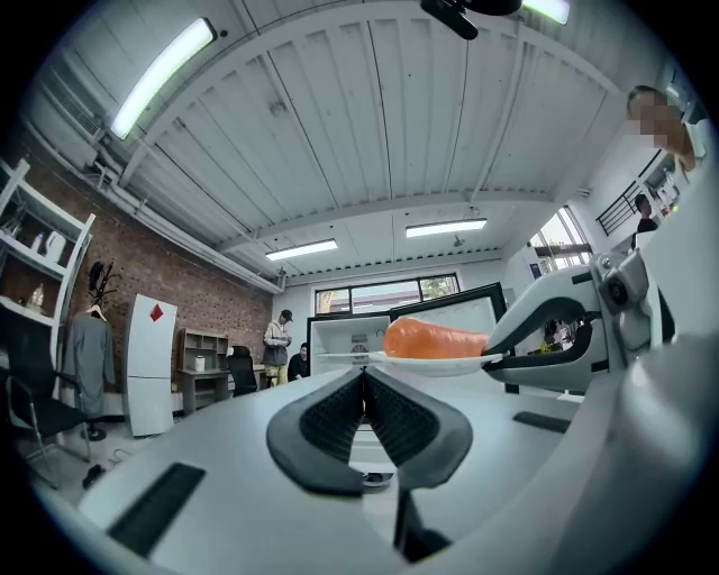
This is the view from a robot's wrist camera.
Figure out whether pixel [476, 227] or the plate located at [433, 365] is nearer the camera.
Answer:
Should be the plate located at [433, 365].
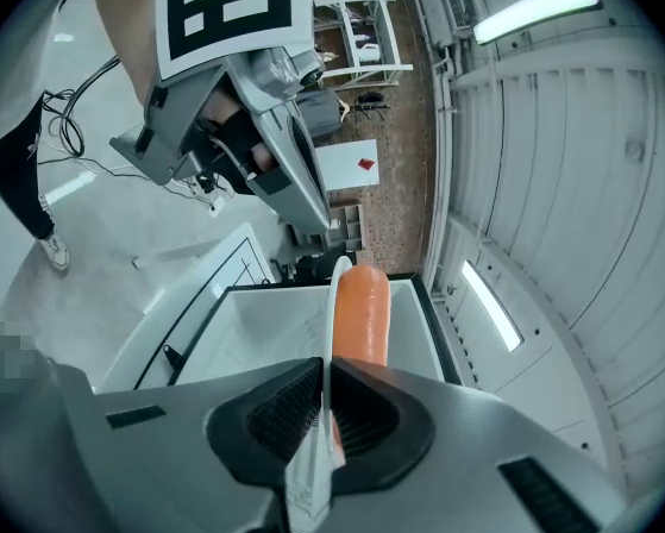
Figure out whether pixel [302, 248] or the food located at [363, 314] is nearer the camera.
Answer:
Should be the food located at [363, 314].
